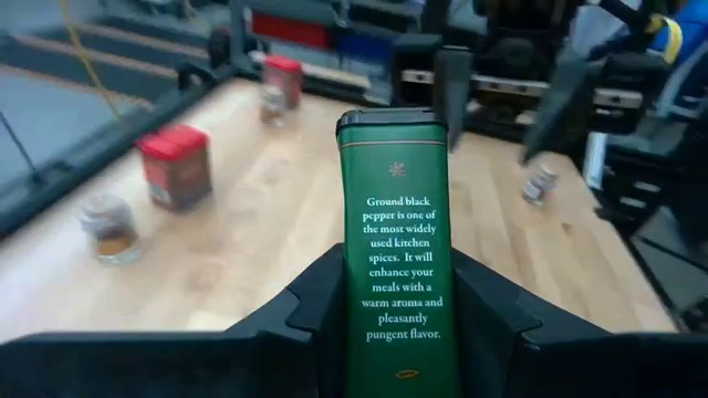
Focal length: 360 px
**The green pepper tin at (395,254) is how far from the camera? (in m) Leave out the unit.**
0.086

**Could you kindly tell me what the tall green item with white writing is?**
A tin of ground black pepper.

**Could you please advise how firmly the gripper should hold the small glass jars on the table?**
Gently but securely, to avoid breakage.

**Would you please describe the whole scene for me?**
A gripper holds up a green tin of ground black pepper above a light wooden table. Small glass jars and containers with red lids are spread out on the table, blurred in the background. Behind them are dark robotic equipment and what looks like a workshop or lab floor.

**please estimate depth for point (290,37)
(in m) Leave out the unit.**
2.290

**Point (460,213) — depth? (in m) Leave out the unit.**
0.515

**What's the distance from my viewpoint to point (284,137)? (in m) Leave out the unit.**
0.596

